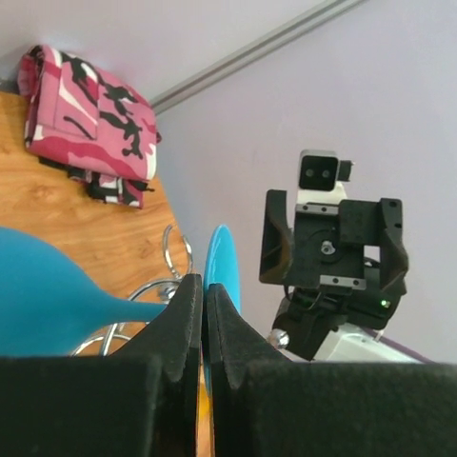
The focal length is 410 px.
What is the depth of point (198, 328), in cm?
9.6
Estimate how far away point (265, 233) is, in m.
0.417
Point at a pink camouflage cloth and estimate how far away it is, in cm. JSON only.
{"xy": [92, 137], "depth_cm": 61.6}
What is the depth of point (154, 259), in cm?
76.5
